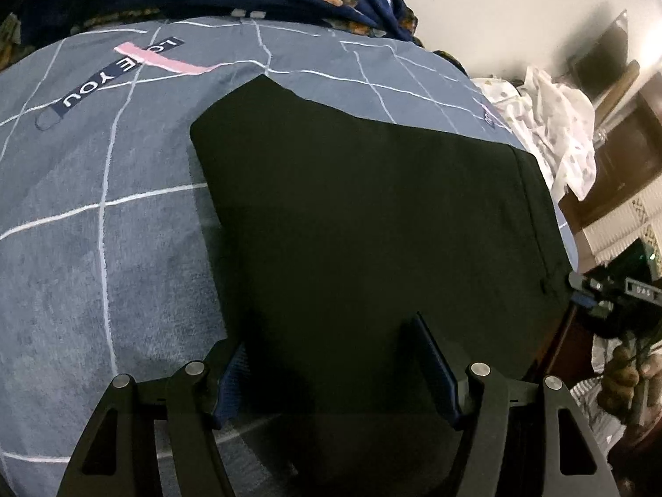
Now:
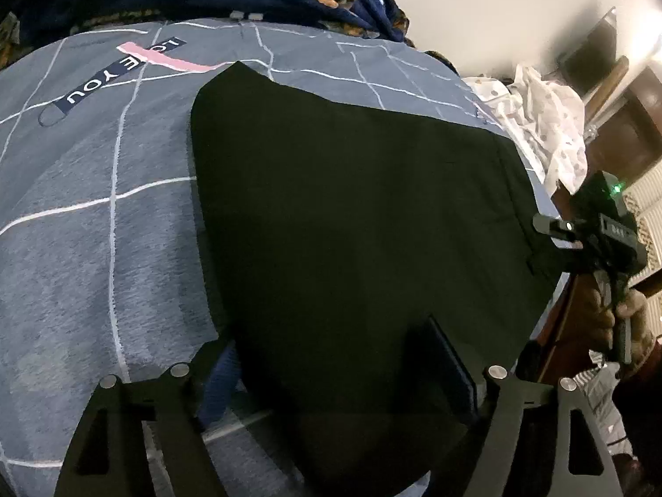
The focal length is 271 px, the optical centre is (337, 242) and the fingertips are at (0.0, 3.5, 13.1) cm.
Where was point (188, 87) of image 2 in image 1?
[182, 89]
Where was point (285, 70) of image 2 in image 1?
[283, 70]
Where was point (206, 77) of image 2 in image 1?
[202, 79]
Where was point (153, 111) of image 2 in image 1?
[147, 115]
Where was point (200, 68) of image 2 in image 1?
[196, 69]
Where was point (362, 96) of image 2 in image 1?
[364, 99]
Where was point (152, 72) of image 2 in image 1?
[147, 74]
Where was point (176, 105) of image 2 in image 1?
[169, 109]
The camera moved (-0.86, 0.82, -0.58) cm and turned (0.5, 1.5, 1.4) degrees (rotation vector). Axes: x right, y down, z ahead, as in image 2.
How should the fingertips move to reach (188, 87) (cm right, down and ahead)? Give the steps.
Same point in image 1: (182, 89)
Lens distortion: too large to triangulate
Depth: about 15.8 cm
Right of the camera: about -11.4 cm
Down from the camera: about -11.9 cm
Offset = (right, down, depth) - fingertips = (-11.4, -11.9, 15.8) - (0.0, 3.5, 13.1) = (-11.4, -15.4, 2.7) cm
Between the fingers? no
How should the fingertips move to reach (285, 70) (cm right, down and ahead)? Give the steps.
Same point in image 1: (283, 70)
Lens distortion: noticeable, but triangulation still works here
Corrected for the turn = (283, 70) rotated by (-0.5, -1.5, -1.4) degrees = (272, 74)
Shift in x = 272 - 285 = -13 px
Pixels from centre = 272 - 337 = -65 px
Depth = (focal length * move right - pixels from centre * move ahead) / shift = (271 * (-0.86) - (-65) * (-0.58)) / (-13) = (-233.06 - 37.7) / (-13) = -270.76 / (-13) = 20.8 cm
Right of the camera: about -4.8 cm
Down from the camera: about -15.7 cm
Offset = (right, down, depth) - fingertips = (-4.8, -15.7, 20.8) - (0.0, 3.5, 13.1) = (-4.8, -19.2, 7.7) cm
Between the fingers? no
